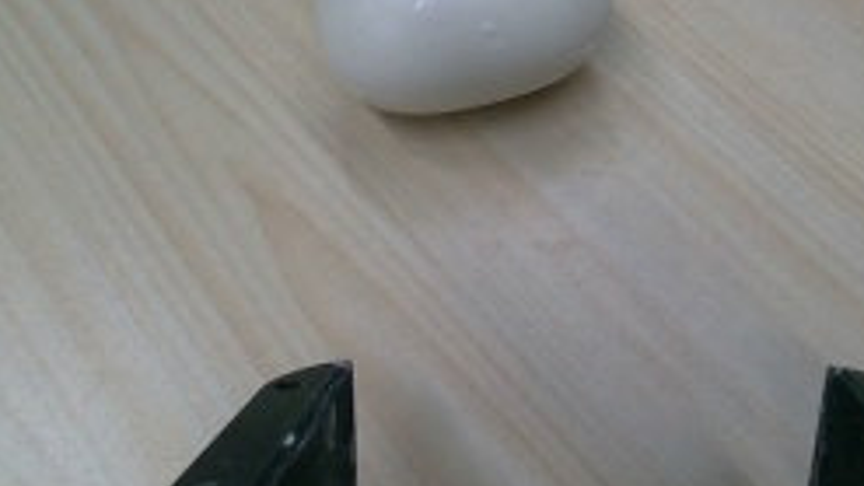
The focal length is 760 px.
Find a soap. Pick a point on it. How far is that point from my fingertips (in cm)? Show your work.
Where the fingertips would meet: at (569, 400), depth ≈ 11.2 cm
Soap: at (463, 8), depth ≈ 12.2 cm
Forward = object depth - fingertip depth = 12.2 - 11.2 = 1.0 cm
Right of the fingertips ≈ -1.6 cm
Down from the fingertips ≈ -6.2 cm
Straight-line distance = √(forward² + right² + down²) = √(1.0² + (-1.6)² + (-6.2)²) = 6.5 cm
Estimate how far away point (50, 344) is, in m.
0.133
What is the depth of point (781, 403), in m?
0.127
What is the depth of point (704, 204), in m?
0.139
